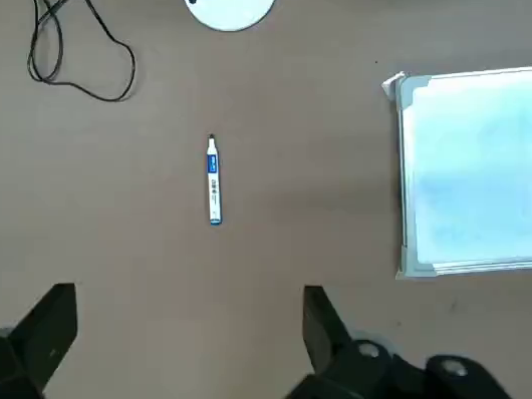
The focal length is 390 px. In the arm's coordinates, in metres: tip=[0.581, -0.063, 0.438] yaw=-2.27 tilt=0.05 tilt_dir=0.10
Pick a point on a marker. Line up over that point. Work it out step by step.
Marker: at (214, 182)
Where the gripper would land: (222, 172)
Error right in the image ≈ -0.012 m
Error up in the image ≈ -0.015 m
Image right, in the arm's axes = (cos(yaw), sin(yaw)) = (cos(-2.27), sin(-2.27)) = (-0.644, -0.765)
Image up, in the arm's axes = (-sin(yaw), cos(yaw)) = (0.765, -0.644)
Move = error right × image right + error up × image up = -0.012 × (-0.644, -0.765) + (-0.015) × (0.765, -0.644) = (-0.004, 0.019) m
Target = tip + move = (0.581, -0.063) + (-0.004, 0.019) = (0.577, -0.044) m
Length of the move = √((-0.004)² + 0.019²) = 0.019 m
Lined up to begin with (within 0.02 m)? 0.019 < 0.02, so yes
